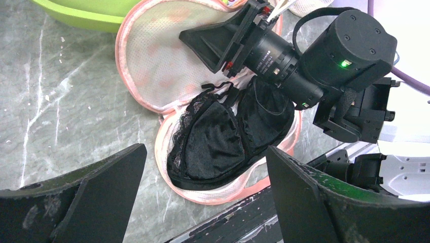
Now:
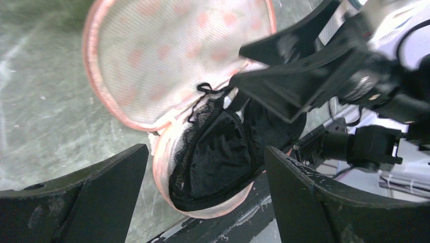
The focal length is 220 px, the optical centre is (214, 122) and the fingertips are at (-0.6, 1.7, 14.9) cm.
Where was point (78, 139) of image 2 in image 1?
[110, 144]
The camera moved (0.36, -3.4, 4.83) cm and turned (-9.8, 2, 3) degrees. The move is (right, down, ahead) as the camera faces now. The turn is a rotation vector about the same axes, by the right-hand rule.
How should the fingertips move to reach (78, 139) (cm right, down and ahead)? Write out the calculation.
Match in image 1: (110, 144)
Lens distortion: small
With the camera's turn undone = (110, 144) rotated by (9.8, -2, -3) degrees = (101, 112)
Disparity in y = 112 − 139 = -27 px
Pixels from centre = 112 − 122 = -10 px
Depth = (focal length × move down − pixels from centre × move ahead) ÷ disparity = (220 × (-3.4) − (-10) × 4.83) ÷ (-27) = (-748 − (-48.3)) ÷ (-27) = -699.7 ÷ (-27) = 25.9 cm
Right of the camera ≈ -16.2 cm
Down from the camera ≈ 2.0 cm
From the fingertips = (right, down, depth) − fingertips = (-16.2, 2.0, 25.9) − (-0.6, 1.7, 14.9) = (-15.6, 0.3, 11.0) cm
Between the fingers? no
